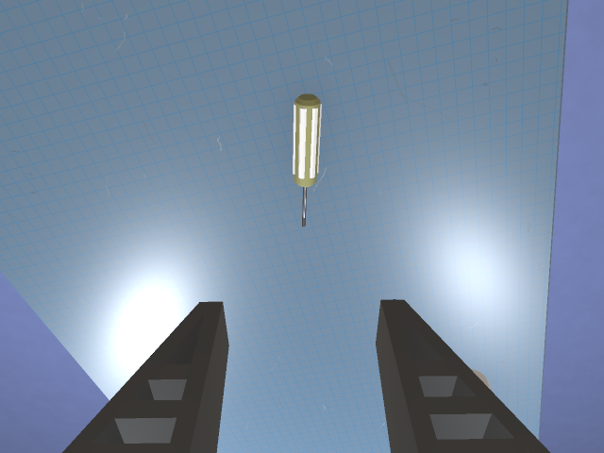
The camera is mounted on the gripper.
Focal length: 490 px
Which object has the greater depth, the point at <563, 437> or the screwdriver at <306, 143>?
point at <563, 437>
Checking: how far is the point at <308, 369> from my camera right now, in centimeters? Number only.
56.7
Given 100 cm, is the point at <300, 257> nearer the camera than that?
Yes.
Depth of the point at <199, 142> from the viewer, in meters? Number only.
0.391
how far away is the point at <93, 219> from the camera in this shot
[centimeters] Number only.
43.5
